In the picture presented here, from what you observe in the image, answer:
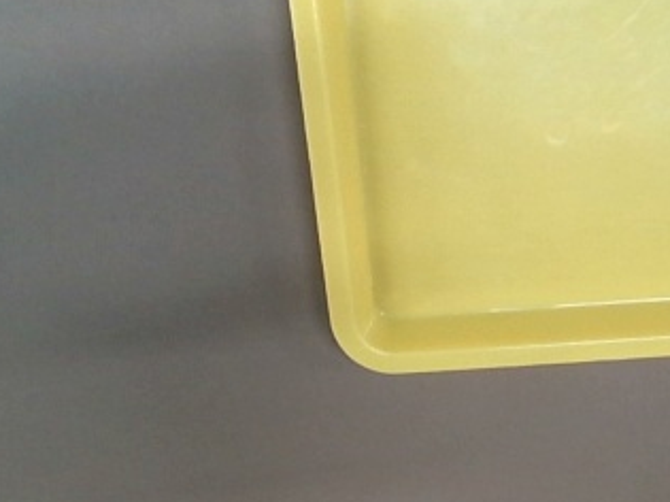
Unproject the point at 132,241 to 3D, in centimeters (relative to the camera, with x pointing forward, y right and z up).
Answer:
(50.4, -11.7, 0.4)

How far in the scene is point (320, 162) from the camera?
45.7 cm

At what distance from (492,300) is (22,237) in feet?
0.92

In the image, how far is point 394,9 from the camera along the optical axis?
1.462 ft

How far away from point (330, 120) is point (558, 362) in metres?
0.20

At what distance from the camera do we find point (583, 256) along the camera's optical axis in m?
0.48

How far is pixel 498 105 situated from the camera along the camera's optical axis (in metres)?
0.46

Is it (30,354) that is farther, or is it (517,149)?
(30,354)

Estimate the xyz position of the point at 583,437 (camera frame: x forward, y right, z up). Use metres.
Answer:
(0.514, 0.162, -0.121)

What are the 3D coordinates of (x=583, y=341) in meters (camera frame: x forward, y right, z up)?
(0.468, 0.146, -0.053)

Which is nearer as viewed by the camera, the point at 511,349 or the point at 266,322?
the point at 511,349

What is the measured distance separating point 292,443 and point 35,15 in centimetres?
28.7

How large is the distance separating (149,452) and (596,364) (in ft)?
0.97

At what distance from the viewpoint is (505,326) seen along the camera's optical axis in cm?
48.6

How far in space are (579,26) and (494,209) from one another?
0.11m

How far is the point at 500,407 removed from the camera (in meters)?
0.51

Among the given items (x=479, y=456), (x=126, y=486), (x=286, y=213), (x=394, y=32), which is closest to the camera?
(x=394, y=32)

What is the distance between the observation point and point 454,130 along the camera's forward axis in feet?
1.52

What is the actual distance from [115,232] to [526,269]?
0.24 metres

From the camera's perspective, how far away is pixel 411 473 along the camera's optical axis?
1.756 feet

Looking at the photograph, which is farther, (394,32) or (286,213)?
(286,213)

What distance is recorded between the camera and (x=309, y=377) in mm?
521

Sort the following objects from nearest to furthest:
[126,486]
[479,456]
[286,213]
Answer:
[286,213] < [479,456] < [126,486]
